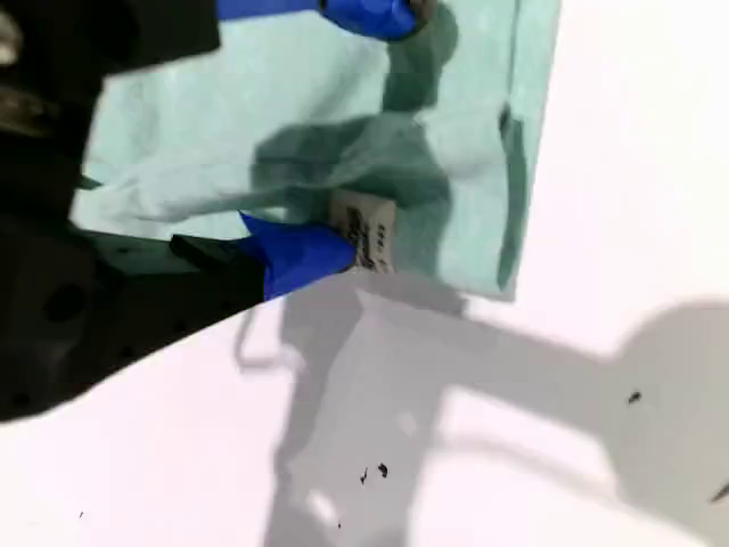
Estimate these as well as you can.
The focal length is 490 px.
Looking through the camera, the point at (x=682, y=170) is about 7.6cm away.
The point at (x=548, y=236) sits 8.9cm from the camera.
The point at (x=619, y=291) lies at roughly 8.4cm from the camera.
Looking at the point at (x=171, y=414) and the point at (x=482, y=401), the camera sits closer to the point at (x=482, y=401).
